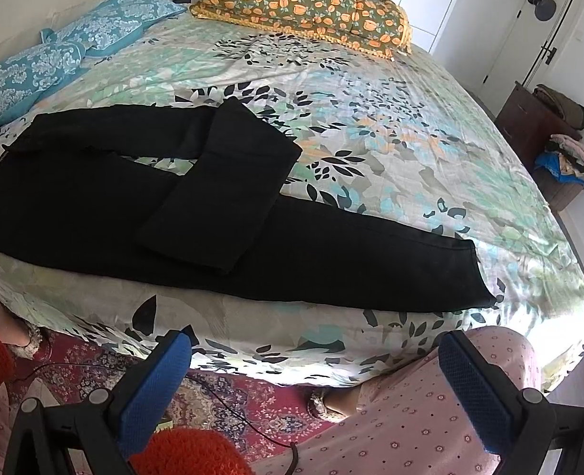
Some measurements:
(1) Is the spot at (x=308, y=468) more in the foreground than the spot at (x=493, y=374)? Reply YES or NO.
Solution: NO.
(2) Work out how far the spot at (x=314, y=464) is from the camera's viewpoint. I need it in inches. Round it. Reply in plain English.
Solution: Roughly 8 inches from the viewpoint.
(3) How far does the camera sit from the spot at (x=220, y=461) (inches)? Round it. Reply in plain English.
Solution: That's 5 inches.
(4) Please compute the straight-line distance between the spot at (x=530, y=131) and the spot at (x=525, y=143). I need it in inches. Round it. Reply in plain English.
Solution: That's roughly 4 inches.
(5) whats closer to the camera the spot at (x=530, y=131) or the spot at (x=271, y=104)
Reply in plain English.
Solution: The spot at (x=271, y=104) is closer to the camera.
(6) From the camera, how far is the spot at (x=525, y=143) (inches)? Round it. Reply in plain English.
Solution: That's 55 inches.
